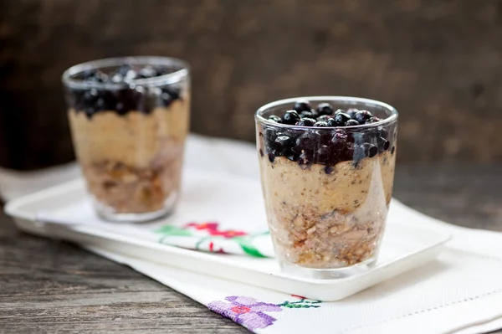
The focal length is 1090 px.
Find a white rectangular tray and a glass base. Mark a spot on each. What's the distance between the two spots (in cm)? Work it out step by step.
White rectangular tray: pixel (229, 267), depth ~ 63.7 cm
Glass base: pixel (327, 271), depth ~ 62.2 cm
Gap in the image plane ~ 5.6 cm
Depth gap = 63.7 - 62.2 = 1.5 cm
Total distance = sqrt(gap in the image plane**2 + depth gap**2) = sqrt(5.6**2 + 1.5**2) = 5.8 cm
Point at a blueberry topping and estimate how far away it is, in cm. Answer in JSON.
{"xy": [123, 91], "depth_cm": 71.7}
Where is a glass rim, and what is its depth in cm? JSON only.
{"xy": [328, 99], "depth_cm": 66.9}
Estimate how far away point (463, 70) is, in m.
0.882
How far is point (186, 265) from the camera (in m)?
0.657
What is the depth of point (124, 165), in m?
0.740
